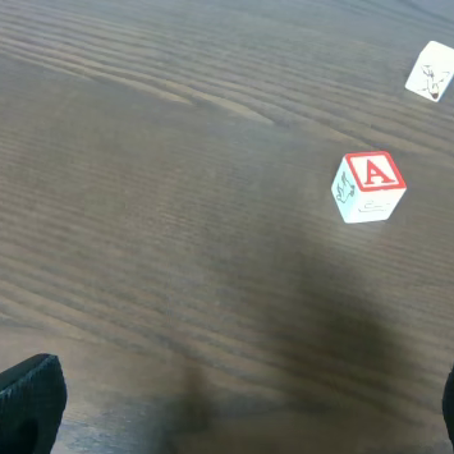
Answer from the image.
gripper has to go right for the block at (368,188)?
yes

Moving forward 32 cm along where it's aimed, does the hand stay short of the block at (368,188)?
no

